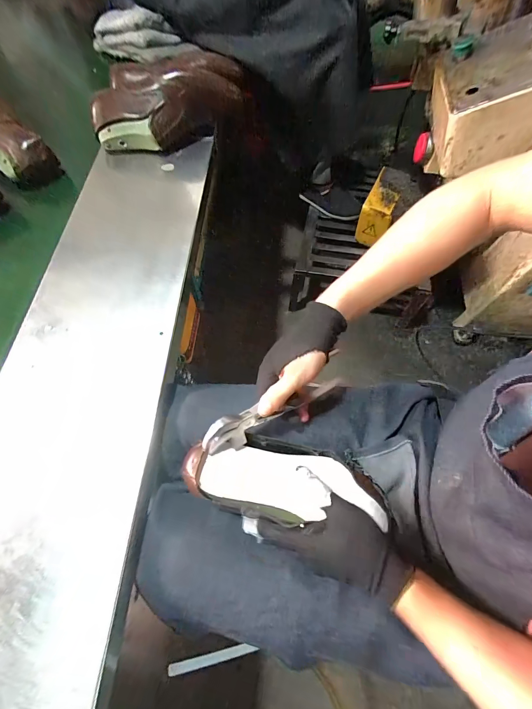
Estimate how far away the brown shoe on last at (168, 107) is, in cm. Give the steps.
Edges: (91, 116), (244, 92)
Physical size ≈ 29.6 cm
Size in pixels = √((244 − 91)² + (116 − 92)²) = 155 px
Focal length ≈ 310 px
Distance from the camera = focal length × physical size / size in pixels = 310 × 29.6 / 155 = 59.2 cm
